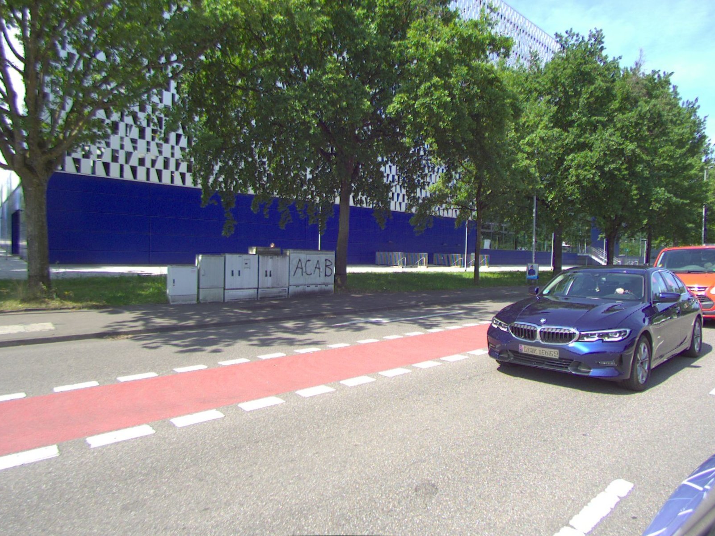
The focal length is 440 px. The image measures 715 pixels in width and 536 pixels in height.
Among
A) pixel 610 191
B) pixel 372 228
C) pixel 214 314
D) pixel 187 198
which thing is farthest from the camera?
pixel 372 228

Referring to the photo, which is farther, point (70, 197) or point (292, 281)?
point (70, 197)

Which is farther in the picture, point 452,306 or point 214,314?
point 452,306

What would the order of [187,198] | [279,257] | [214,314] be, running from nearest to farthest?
[214,314]
[279,257]
[187,198]

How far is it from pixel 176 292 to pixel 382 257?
27234 mm

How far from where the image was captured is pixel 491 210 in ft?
81.7

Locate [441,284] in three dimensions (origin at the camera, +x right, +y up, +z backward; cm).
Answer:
(403, -79, -2165)

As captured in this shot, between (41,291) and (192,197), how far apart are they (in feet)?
57.4

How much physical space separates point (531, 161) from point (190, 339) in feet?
60.2

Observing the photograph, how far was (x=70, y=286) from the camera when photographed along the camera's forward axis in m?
14.5

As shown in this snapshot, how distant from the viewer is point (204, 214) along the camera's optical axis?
1107 inches

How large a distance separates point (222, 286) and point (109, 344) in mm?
5745

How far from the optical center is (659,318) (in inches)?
225

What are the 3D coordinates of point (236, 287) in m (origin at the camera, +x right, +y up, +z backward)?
(-3.84, -0.61, -13.91)

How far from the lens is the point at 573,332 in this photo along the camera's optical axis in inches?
210

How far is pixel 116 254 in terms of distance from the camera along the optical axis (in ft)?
81.1

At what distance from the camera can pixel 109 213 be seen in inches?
962

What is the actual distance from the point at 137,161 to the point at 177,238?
7094 millimetres

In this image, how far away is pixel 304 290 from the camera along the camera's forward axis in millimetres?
15748

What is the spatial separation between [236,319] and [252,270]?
3694 mm

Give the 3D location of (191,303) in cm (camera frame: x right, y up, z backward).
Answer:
(-487, -101, -1281)

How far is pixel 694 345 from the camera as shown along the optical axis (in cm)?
718

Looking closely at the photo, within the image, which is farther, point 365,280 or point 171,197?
point 171,197
